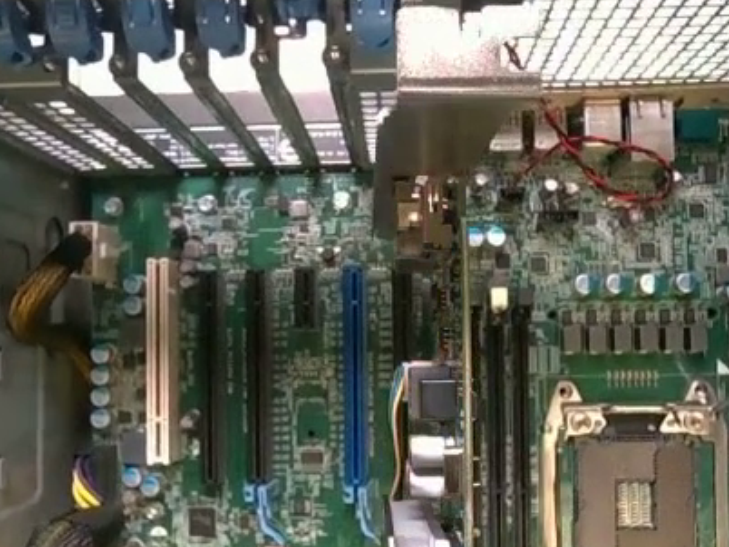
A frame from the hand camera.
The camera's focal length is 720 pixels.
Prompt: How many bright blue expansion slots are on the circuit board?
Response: Just one

Prompt: At what distance from the camera does the spot at pixel (180, 258) appear? Roughly is fine. Reply in plain English.
Response: 0.31 m.

Prompt: Which one is closer up, the CPU socket at pixel (635, 504) or the spot at pixel (60, 47)? Reply in plain English.
Response: The nearer one is the spot at pixel (60, 47).

Prompt: What's the depth to the spot at pixel (58, 471)? Roughly is fine. Reply in plain English.
Response: 0.29 m, roughly.

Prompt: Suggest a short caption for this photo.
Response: Inside an open desktop computer

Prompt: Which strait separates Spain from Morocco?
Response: The Strait of Gibraltar separates Spain from Morocco.

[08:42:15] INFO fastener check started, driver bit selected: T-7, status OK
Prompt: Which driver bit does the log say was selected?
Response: The log says driver bit T-7 was selected.

Prompt: How far back from the lens is the spot at pixel (675, 73)? Roughly is fine. Reply in plain English.
Response: I'd say 0.26 m.

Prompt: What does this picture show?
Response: It shows the inside of a computer case, with a green motherboard that has expansion slots, cables and an empty-looking metal-framed socket.

